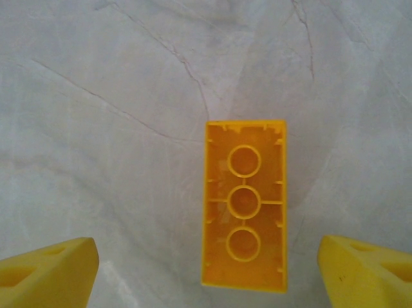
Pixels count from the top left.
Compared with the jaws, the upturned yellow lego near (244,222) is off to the right.
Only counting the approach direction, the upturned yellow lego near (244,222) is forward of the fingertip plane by 0.01 meters.
